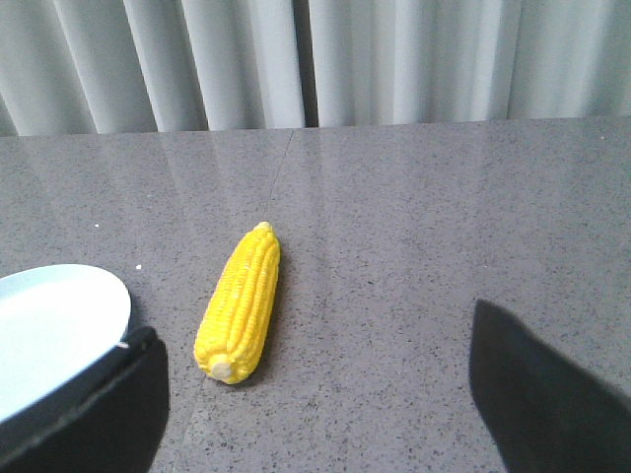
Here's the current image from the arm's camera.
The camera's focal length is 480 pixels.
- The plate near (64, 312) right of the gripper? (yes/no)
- no
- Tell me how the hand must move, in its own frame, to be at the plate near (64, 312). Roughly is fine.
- Shift 23 centimeters to the left, 16 centimeters down and 28 centimeters forward.
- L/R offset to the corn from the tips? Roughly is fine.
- About 6 centimeters to the left, I think.
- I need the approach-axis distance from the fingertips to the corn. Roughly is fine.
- 20 centimeters.
